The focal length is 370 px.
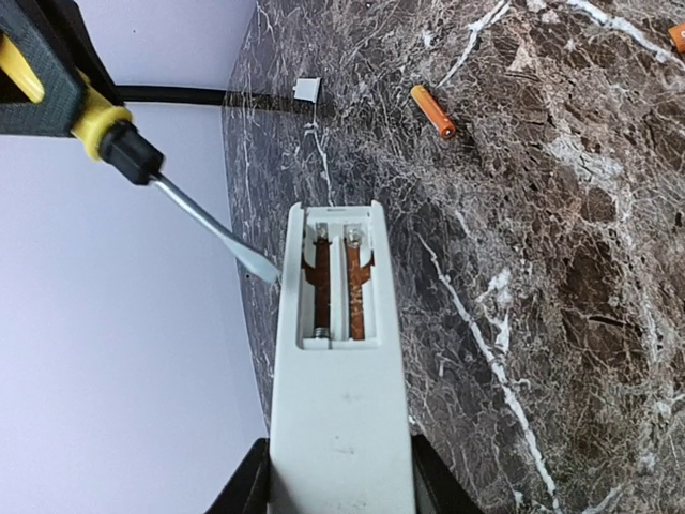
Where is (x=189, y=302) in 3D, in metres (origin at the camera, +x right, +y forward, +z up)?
(-0.260, 0.628, -0.080)

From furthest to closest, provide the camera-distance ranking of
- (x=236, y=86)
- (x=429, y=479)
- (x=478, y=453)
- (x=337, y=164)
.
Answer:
(x=236, y=86) → (x=337, y=164) → (x=478, y=453) → (x=429, y=479)

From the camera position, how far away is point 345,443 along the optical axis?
81 mm

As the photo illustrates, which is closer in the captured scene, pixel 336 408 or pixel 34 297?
pixel 336 408

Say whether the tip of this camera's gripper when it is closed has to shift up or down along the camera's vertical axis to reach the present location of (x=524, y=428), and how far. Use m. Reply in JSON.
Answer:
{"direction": "down", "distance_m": 0.036}

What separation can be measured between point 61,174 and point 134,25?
34.2 centimetres

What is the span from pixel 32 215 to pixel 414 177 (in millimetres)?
709

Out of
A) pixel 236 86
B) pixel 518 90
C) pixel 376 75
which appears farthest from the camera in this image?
pixel 236 86

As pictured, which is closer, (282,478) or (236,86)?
(282,478)

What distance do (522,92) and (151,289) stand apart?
0.634 m

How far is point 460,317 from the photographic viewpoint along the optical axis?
205 millimetres

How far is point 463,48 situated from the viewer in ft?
0.606

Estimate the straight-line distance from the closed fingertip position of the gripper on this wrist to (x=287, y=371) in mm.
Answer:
28

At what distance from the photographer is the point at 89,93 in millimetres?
85

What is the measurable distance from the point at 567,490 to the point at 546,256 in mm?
121

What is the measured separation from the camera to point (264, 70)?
0.500 metres

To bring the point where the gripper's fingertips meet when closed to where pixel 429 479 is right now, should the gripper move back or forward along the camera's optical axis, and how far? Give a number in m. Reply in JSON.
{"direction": "back", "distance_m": 0.023}

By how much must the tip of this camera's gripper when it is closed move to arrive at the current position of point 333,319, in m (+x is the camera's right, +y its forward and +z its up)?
(-0.002, 0.015, 0.036)

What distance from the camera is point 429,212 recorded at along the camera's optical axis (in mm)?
224

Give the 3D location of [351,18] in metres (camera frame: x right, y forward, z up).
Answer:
(0.017, 0.287, 0.219)

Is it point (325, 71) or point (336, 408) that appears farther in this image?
point (325, 71)

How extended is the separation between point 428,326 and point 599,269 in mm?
120

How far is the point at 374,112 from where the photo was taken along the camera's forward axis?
27.0 centimetres

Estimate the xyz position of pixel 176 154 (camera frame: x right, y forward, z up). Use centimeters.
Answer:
(-34.5, 73.4, 22.7)

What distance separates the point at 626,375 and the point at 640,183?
0.080m

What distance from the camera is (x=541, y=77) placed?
0.145 metres

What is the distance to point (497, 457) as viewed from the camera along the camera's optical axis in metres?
0.175
